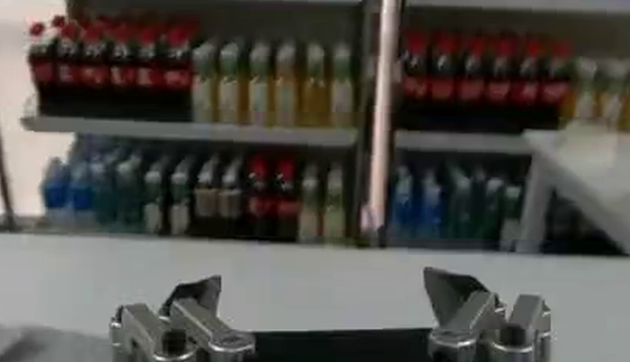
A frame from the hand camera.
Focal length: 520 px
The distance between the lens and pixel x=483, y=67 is 1185 mm.
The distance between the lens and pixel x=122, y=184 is 1275 mm.
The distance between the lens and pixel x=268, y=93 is 1200 mm.
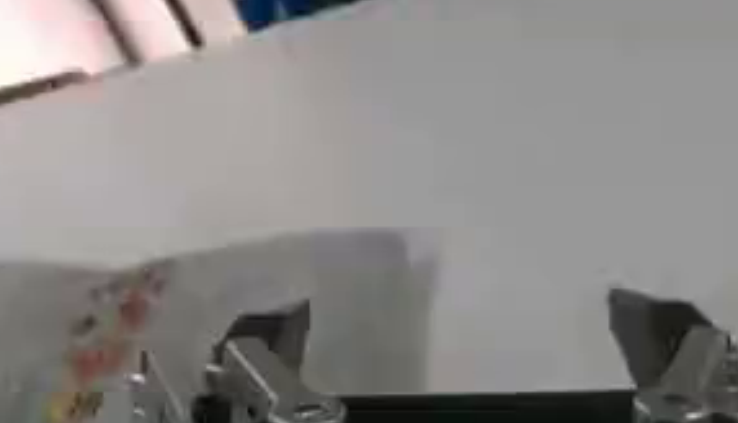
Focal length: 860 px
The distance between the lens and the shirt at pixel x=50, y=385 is 385 mm.
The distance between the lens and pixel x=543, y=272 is 318 mm.
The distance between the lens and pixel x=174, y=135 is 525 mm.
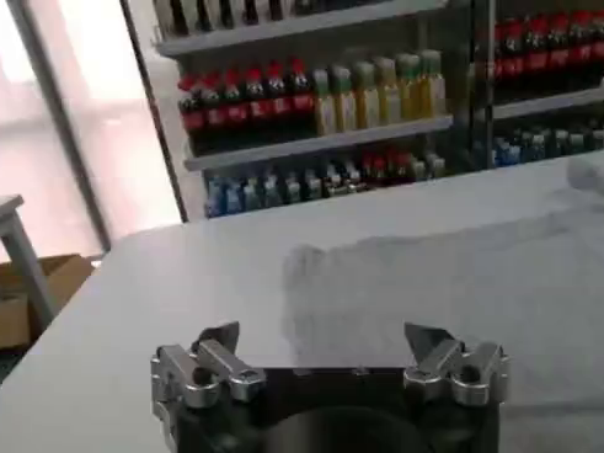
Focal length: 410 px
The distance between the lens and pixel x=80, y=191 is 1972 mm.
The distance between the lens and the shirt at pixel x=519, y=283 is 344 mm.
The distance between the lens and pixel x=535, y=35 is 1285 mm.
